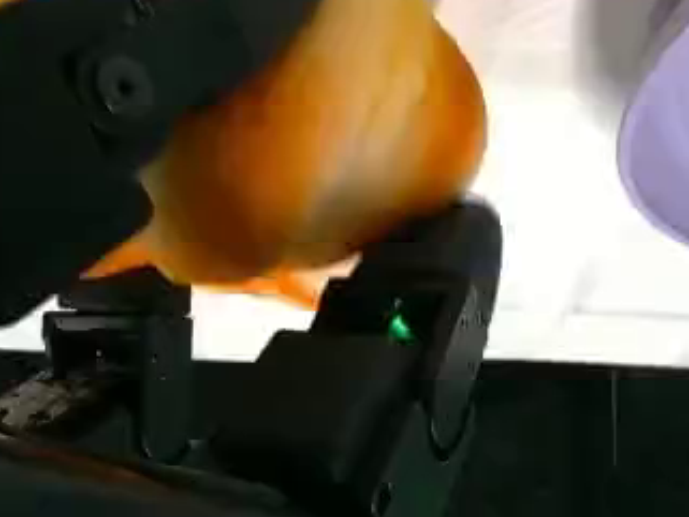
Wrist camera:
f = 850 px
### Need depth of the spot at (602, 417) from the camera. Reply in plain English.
Depth: 77.8 cm.

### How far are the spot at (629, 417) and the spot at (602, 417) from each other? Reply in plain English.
The distance is about 3.0 cm.

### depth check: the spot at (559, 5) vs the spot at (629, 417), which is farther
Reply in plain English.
The spot at (629, 417) sits farther back.

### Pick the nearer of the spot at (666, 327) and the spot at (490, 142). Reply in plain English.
The closer one is the spot at (490, 142).

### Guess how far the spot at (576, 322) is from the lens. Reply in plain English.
The spot at (576, 322) sits about 36.6 cm away.

